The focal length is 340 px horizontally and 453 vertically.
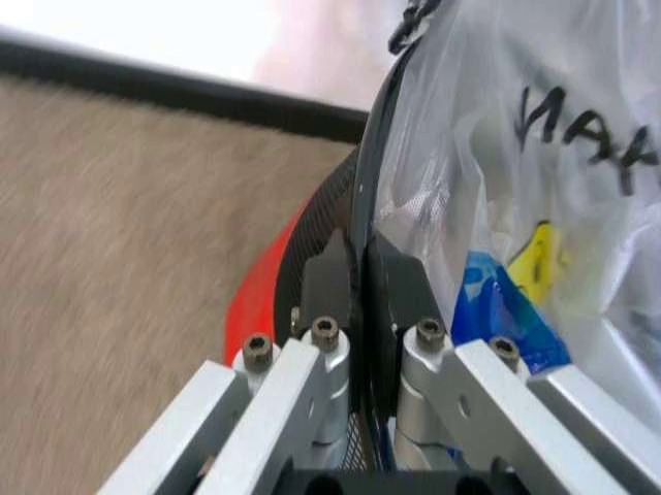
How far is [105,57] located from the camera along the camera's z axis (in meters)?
0.36

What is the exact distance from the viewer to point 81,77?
375 mm

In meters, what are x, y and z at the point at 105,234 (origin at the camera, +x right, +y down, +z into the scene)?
(-0.245, -0.012, 0.362)

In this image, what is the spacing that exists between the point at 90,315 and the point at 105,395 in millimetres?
64

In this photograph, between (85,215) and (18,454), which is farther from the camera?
(85,215)

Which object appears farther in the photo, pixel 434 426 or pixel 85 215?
pixel 85 215

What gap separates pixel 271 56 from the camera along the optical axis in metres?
0.39

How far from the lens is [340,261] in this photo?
115 mm

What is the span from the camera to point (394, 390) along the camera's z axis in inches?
3.78

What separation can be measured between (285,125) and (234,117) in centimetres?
6.6

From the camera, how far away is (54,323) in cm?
32.9

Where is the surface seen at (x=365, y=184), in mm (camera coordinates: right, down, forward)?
(13, -18, 125)

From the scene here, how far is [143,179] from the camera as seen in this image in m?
0.39

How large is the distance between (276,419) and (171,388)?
0.33 meters

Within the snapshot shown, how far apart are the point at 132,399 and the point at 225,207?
0.18 m

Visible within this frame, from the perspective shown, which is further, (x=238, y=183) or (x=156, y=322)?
(x=238, y=183)

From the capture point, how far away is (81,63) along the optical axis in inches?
14.30
